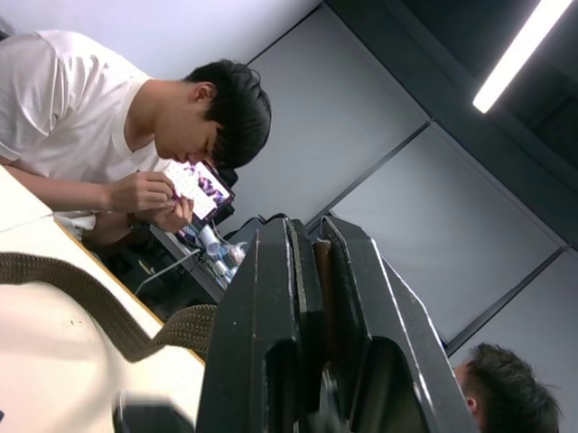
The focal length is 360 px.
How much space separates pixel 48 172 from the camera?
753mm

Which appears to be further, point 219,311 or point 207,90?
point 207,90

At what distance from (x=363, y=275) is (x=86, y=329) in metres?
0.39

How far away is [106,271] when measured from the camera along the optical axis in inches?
18.65

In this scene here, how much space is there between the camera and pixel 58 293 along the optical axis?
0.37m

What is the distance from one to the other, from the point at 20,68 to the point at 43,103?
0.217 feet

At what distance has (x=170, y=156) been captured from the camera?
2.746 ft

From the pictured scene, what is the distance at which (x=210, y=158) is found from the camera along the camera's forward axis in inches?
31.83

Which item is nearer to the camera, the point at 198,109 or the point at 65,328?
the point at 65,328

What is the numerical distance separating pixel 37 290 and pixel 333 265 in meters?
0.39

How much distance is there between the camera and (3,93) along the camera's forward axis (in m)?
0.63

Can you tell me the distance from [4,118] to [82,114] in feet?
0.44

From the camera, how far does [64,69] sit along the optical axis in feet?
2.18

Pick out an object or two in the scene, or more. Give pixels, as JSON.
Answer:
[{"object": "long ceiling light", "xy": [524, 50]}]

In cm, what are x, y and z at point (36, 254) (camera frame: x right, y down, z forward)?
(-27.3, 4.2, 37.9)

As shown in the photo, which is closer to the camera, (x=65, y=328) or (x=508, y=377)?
(x=65, y=328)

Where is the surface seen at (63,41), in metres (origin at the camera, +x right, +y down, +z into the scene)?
(-0.439, -0.342, 0.682)

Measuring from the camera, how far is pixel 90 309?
15.59 inches
